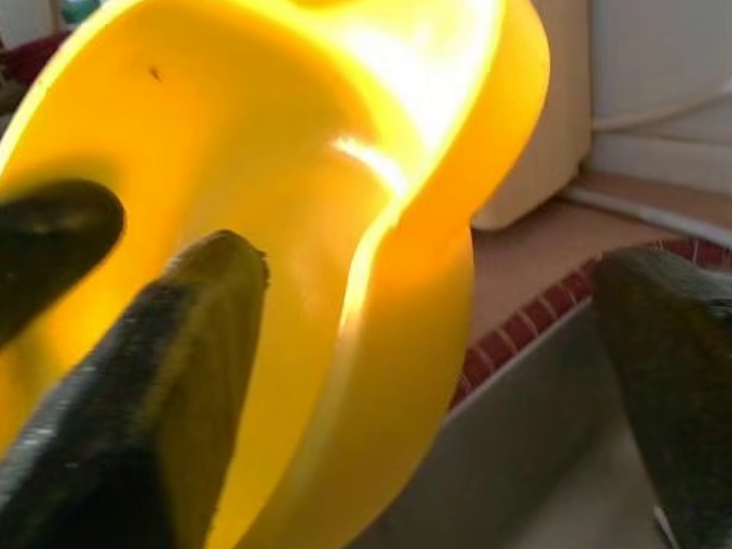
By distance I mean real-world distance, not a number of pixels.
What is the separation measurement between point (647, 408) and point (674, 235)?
1.164 ft

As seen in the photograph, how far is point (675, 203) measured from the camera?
42.2 cm

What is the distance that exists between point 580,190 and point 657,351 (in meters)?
0.40

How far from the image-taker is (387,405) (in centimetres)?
8.0

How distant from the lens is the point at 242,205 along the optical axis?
0.497ft

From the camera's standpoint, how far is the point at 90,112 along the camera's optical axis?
134 millimetres

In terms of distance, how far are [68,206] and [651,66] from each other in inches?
16.50

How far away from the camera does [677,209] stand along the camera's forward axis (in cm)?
41.6

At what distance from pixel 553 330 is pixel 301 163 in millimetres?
255

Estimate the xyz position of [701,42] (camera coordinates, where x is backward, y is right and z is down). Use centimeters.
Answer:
(-38.8, 22.9, -15.8)

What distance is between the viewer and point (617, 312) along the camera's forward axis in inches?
3.63

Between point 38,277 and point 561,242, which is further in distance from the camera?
point 561,242

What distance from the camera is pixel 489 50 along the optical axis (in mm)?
67

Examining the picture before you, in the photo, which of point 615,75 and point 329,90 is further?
point 615,75

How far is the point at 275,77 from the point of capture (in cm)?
12.6

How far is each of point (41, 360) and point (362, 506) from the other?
0.10 meters

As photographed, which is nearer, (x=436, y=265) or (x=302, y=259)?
(x=436, y=265)

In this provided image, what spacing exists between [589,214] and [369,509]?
38.9cm

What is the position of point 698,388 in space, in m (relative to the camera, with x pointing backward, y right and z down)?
(-0.068, 0.038, 0.013)

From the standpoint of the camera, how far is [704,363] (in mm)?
67

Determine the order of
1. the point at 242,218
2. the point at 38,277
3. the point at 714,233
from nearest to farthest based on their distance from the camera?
the point at 38,277
the point at 242,218
the point at 714,233

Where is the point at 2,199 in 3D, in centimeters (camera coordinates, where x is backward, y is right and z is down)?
(-13.3, -7.9, -1.7)

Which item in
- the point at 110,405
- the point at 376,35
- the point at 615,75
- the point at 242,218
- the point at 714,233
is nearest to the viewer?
the point at 110,405
